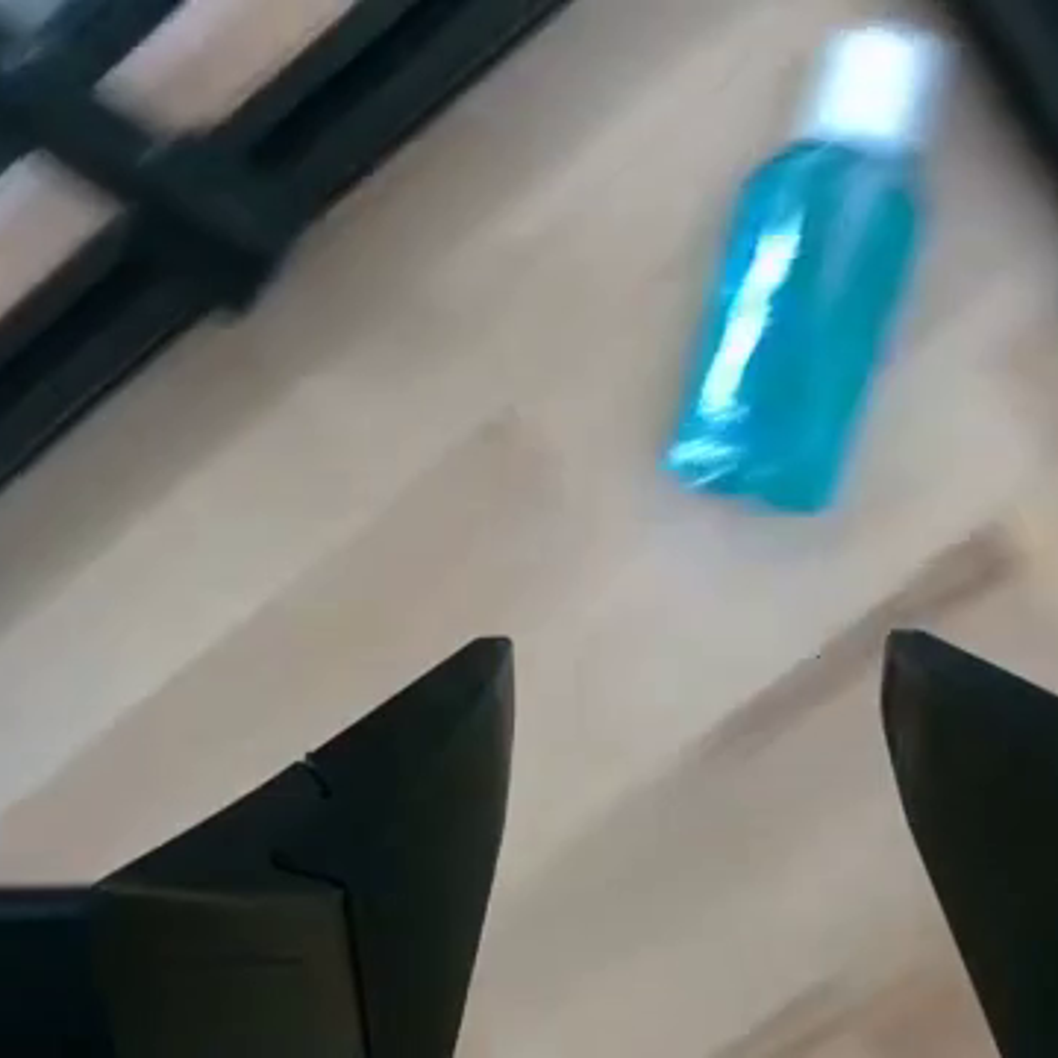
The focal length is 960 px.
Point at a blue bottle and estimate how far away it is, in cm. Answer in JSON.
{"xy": [830, 210], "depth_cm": 18.3}
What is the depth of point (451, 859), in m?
0.080
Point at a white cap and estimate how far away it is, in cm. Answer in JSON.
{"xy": [877, 92], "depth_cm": 17.9}
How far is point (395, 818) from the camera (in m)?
0.068
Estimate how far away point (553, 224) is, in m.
0.194
